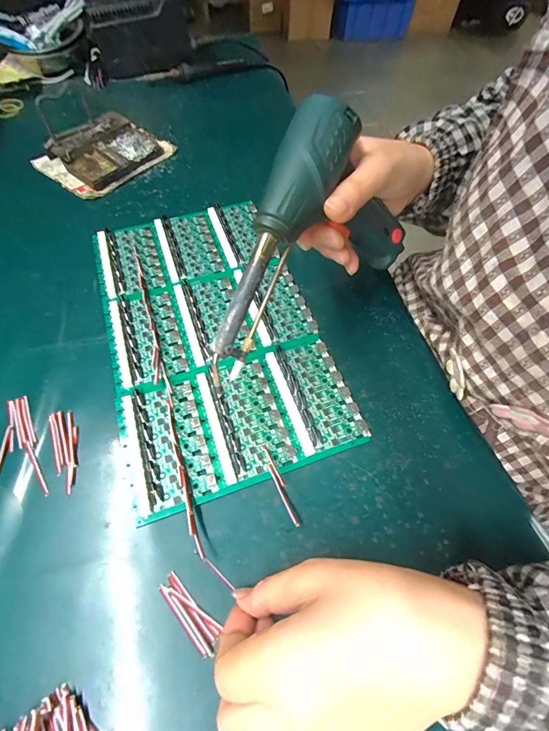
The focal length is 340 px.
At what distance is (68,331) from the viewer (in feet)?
1.053

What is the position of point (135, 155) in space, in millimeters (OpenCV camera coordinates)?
(-180, -271, 442)

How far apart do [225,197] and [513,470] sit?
427mm

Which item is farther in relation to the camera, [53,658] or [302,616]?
[53,658]

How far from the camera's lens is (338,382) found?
0.300m

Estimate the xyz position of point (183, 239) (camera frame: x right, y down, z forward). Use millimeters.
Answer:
(-103, -143, 385)

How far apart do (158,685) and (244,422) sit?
0.168 m

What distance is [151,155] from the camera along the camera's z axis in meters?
0.451

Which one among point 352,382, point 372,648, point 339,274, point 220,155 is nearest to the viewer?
point 372,648

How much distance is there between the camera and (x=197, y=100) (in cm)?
52.7

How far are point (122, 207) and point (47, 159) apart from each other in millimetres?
145

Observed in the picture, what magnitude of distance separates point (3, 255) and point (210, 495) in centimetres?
36.5

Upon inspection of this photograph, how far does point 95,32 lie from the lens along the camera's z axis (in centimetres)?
52.1

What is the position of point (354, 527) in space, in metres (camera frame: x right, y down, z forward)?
(0.057, 0.116, 0.244)

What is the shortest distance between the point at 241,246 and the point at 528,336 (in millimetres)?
282

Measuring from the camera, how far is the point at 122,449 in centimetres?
26.9

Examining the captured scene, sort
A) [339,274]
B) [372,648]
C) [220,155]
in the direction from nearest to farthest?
[372,648], [339,274], [220,155]

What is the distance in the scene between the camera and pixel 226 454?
0.263 metres

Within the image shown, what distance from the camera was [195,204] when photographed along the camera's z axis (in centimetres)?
42.3

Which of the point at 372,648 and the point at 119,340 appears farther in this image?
the point at 119,340

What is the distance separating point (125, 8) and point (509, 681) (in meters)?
0.793

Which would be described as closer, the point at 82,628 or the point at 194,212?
the point at 82,628

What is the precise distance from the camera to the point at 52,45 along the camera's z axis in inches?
21.24
